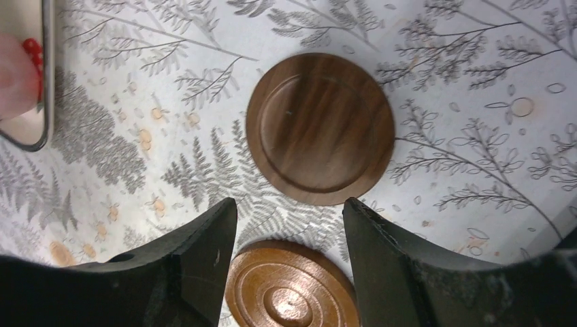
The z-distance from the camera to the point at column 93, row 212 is 0.29 m.
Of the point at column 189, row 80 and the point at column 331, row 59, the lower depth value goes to the point at column 331, row 59.
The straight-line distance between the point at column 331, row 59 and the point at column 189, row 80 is 0.10 m.
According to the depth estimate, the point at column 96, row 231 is 0.30 m from the camera.
